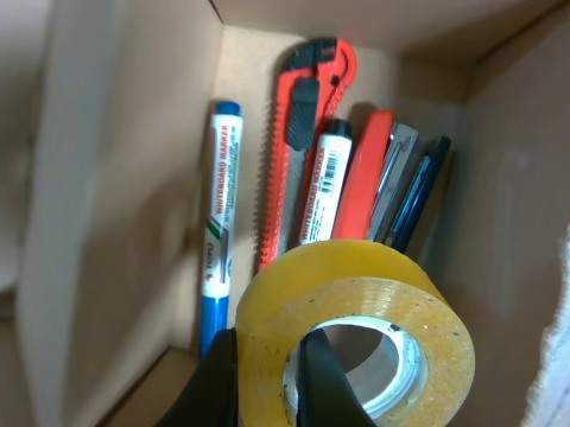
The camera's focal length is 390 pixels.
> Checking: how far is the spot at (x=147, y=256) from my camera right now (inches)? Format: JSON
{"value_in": 6.5}
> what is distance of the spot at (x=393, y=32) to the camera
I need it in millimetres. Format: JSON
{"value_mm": 173}
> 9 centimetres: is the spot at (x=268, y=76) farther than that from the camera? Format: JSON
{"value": true}
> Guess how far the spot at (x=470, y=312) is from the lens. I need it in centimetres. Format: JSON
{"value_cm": 15.5}
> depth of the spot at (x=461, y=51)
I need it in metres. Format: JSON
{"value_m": 0.177}
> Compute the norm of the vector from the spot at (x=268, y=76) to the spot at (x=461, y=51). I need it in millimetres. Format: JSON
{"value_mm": 90}
